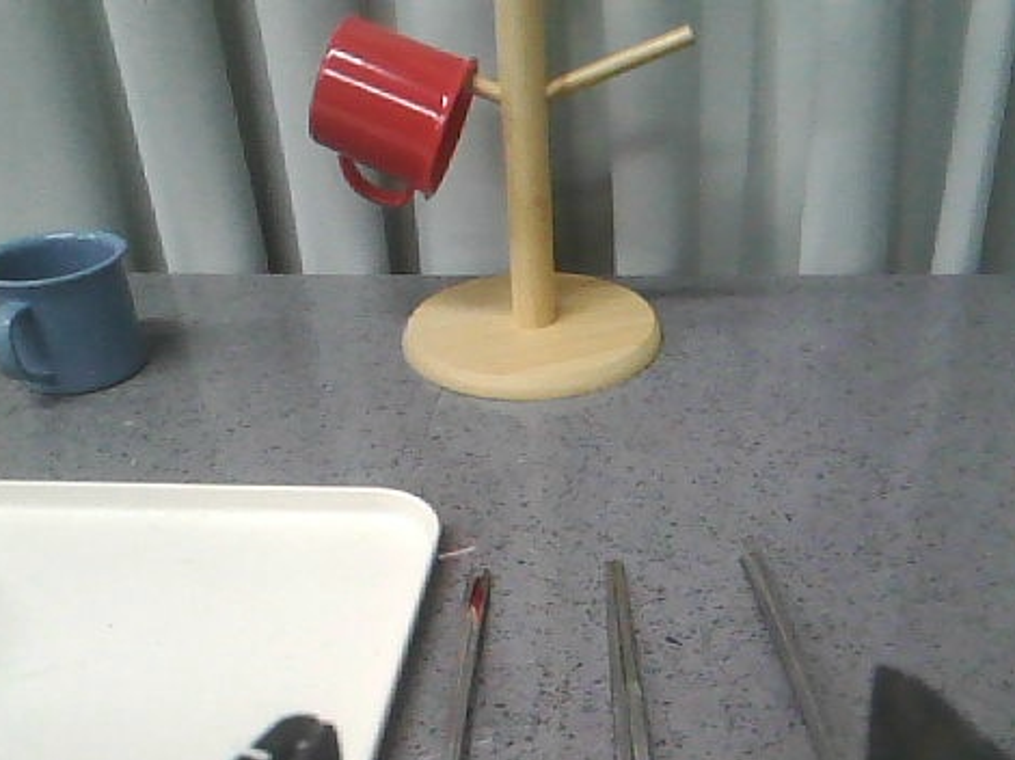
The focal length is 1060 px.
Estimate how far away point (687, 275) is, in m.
0.700
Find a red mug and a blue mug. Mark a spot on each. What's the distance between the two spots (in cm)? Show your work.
Red mug: pixel (391, 98), depth ~ 52.2 cm
Blue mug: pixel (61, 329), depth ~ 55.1 cm
Difference across the image ~ 20.6 cm
Depth difference = 55.1 - 52.2 = 2.9 cm
Total distance = sqrt(difference across the image**2 + depth difference**2) = sqrt(20.6**2 + 2.9**2) = 20.8 cm
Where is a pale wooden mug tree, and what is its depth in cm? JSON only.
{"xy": [540, 333], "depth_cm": 60.2}
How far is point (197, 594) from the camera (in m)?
0.431
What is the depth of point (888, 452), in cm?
51.2
